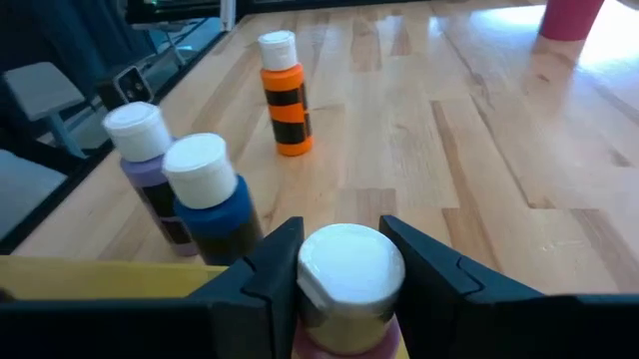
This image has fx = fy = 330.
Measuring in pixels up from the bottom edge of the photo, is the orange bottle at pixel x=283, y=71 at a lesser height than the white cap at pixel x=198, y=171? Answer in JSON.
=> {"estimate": "no"}
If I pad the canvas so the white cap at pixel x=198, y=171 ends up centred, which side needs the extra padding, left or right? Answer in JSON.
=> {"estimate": "left"}
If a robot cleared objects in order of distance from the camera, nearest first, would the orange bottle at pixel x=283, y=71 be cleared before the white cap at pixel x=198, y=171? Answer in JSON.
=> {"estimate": "no"}
